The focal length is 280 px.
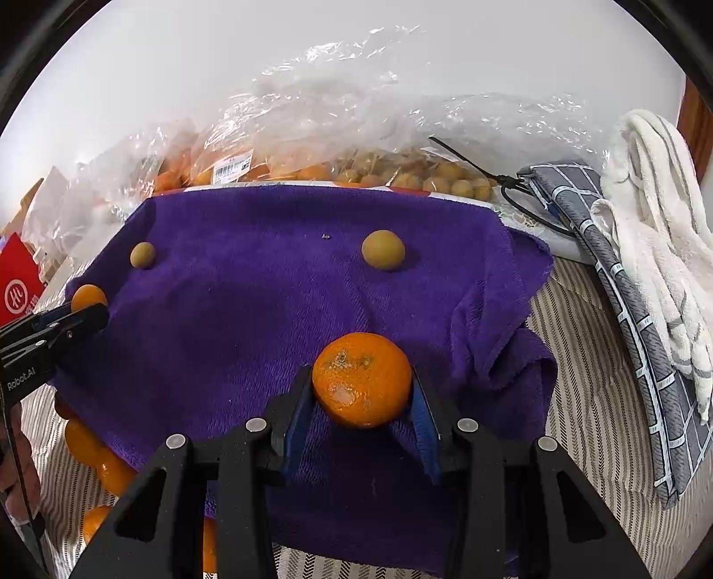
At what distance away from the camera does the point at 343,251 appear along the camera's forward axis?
0.632ft

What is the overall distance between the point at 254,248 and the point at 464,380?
0.566ft

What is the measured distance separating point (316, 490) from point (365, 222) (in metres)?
0.172

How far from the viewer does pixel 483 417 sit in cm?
11.2

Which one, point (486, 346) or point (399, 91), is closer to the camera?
point (486, 346)

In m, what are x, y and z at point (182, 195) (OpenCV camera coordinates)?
(-0.174, -0.104, 0.212)

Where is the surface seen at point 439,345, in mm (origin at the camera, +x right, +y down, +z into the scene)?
(42, 23, 144)

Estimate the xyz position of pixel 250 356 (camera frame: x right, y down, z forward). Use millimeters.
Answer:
(-62, 30, 143)

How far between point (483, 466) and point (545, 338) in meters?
0.132

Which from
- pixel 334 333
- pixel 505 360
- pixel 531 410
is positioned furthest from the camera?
pixel 334 333

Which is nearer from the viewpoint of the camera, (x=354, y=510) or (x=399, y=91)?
(x=354, y=510)

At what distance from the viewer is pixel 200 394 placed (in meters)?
0.127

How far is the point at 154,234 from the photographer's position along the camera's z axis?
213 millimetres

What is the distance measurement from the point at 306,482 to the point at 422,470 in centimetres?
5.1

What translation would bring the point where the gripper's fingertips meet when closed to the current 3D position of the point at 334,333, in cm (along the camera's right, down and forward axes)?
(-1.6, -1.9, 2.2)

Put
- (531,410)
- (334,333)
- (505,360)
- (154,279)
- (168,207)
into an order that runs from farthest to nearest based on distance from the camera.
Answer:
(168,207) → (154,279) → (334,333) → (505,360) → (531,410)

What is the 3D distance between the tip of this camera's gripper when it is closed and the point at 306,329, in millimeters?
45

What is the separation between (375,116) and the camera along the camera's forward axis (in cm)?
22.2

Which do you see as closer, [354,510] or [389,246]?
[354,510]

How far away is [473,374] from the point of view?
0.126m

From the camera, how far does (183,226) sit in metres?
0.215

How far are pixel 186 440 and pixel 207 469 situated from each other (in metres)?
0.011

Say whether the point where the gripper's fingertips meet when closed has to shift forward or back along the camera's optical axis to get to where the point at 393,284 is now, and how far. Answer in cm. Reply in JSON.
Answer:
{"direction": "forward", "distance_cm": 4.4}

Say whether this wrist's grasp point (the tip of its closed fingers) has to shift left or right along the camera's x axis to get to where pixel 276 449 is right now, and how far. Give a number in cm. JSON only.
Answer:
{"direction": "left", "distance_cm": 2.5}

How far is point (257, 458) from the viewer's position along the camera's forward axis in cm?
6.5

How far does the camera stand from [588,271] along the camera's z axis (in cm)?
19.3

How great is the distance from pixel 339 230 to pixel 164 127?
32.2 cm
